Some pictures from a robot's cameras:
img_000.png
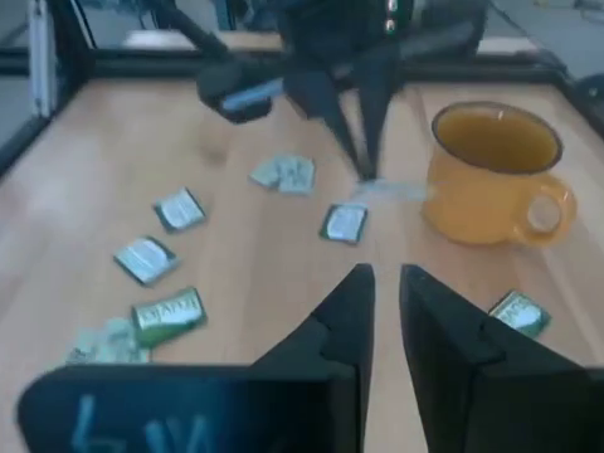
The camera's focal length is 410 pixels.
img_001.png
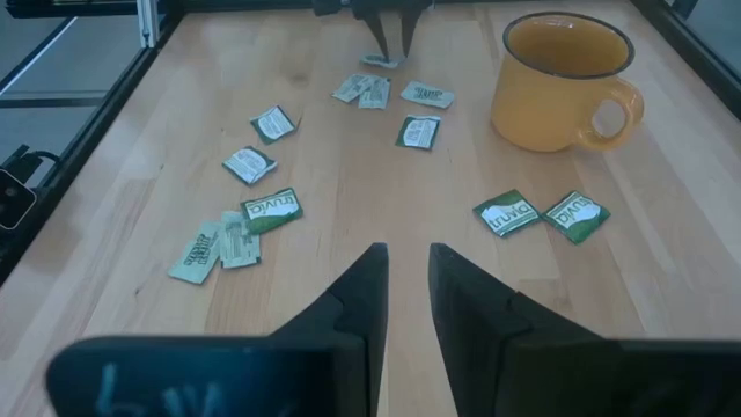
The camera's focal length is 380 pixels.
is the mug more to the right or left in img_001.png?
Right.
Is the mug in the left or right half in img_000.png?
Right.
